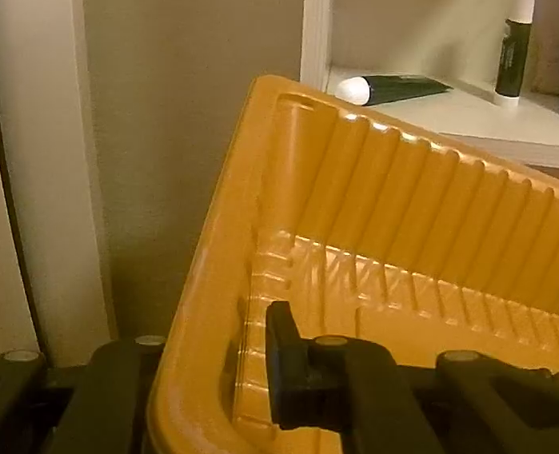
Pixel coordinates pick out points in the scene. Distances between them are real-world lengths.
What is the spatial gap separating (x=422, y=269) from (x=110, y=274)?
302mm

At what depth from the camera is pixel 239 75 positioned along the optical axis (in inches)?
15.67

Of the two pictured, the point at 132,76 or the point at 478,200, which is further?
the point at 132,76

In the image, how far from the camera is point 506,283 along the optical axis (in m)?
0.296

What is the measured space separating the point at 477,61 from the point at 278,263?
8.20 inches

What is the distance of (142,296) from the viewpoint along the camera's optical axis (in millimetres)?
516

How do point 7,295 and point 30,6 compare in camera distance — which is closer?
point 30,6

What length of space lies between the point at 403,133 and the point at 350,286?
73 millimetres

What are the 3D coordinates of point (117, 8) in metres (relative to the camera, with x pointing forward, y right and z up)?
(0.373, -0.108, 0.146)

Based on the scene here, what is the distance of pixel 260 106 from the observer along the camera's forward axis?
23.1 cm

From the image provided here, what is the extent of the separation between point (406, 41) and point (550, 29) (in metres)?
0.095

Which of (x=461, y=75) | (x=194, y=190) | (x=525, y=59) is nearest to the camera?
(x=525, y=59)

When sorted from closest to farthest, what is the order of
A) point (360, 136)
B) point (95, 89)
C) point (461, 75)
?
point (360, 136)
point (461, 75)
point (95, 89)

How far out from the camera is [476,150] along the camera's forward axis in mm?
274

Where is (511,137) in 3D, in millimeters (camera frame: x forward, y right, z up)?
(301, 125, 46)

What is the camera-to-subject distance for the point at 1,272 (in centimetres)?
40.3

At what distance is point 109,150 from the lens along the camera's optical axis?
437mm

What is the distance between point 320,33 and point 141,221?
0.253 m

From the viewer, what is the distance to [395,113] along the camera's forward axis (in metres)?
0.317

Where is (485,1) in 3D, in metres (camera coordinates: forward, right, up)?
(0.342, 0.132, 0.139)

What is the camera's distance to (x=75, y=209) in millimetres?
414

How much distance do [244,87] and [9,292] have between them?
9.14 inches

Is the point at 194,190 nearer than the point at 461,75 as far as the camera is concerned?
No
